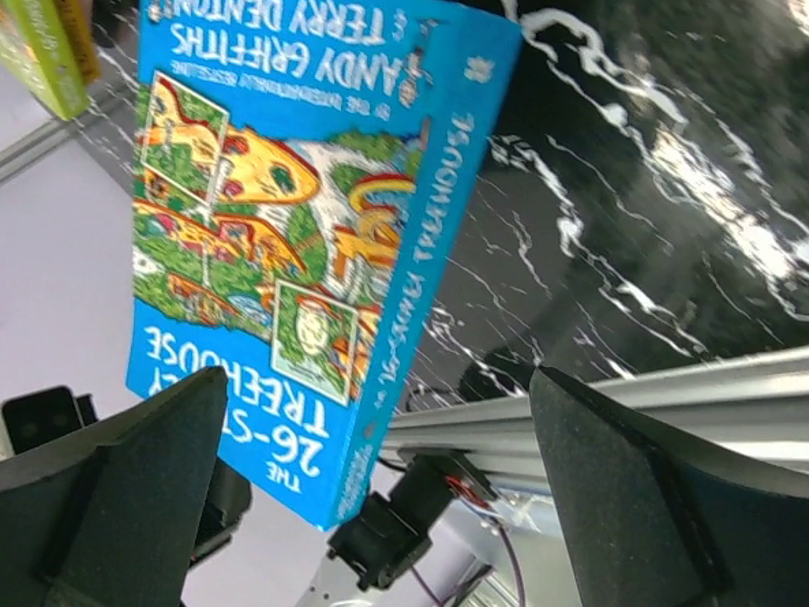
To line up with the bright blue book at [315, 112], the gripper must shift left.
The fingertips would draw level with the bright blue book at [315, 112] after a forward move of 7.6 cm.
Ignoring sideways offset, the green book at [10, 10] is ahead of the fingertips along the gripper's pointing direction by 22.2 cm.
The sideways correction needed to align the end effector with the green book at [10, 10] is 19.6 cm left.
